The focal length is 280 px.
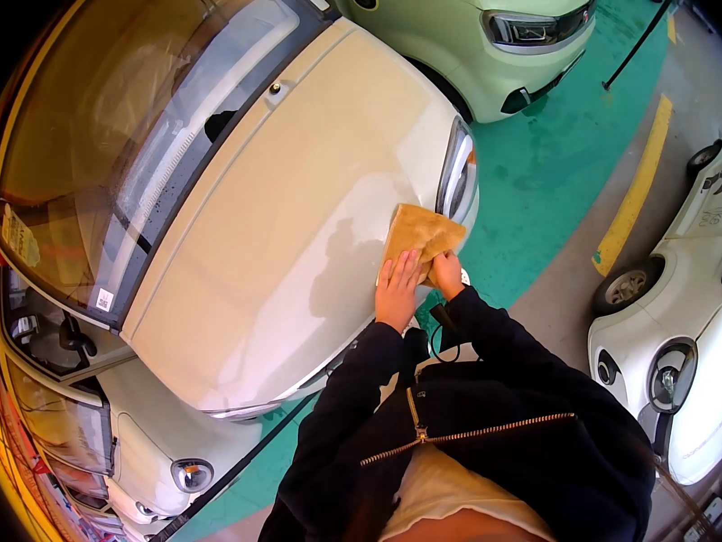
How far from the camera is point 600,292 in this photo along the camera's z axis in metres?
1.01

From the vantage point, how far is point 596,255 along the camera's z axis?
42.62 inches

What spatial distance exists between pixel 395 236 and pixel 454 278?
140mm

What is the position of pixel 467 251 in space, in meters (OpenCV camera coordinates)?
(0.533, -0.105, 1.320)

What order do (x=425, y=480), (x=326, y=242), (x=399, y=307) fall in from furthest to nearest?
1. (x=326, y=242)
2. (x=399, y=307)
3. (x=425, y=480)

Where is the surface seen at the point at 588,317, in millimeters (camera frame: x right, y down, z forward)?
(1140, 215, 1036)

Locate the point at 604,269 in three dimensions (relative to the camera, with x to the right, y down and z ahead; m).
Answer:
(1.309, -0.041, 1.070)

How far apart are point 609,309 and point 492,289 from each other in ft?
2.06

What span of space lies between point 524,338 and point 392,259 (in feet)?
0.95

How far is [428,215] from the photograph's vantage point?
20.38 inches

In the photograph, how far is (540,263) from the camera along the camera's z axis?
1.19 metres

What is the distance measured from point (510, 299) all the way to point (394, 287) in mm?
978

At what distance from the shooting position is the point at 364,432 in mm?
289

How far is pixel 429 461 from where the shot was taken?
0.641 ft

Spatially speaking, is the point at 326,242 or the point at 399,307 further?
the point at 326,242

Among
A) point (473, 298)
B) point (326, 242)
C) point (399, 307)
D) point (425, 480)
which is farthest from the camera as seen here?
point (326, 242)

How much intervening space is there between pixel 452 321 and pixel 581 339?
1108 millimetres

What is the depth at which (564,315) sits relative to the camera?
113.6 cm

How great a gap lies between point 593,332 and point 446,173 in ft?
3.48

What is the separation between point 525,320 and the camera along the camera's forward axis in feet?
4.07

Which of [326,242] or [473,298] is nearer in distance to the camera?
[473,298]

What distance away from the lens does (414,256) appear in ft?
1.82
